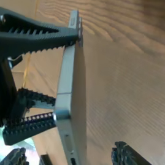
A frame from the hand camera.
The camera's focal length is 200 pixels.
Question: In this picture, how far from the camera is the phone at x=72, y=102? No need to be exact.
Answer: Approximately 0.10 m.

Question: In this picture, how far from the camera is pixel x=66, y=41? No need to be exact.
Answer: Approximately 0.15 m.

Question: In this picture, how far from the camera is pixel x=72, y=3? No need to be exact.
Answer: Approximately 0.49 m.

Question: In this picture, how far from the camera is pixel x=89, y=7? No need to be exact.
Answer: Approximately 0.42 m.

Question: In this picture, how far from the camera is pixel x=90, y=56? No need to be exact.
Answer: Approximately 0.41 m.

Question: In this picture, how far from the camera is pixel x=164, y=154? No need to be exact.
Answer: Approximately 0.25 m.

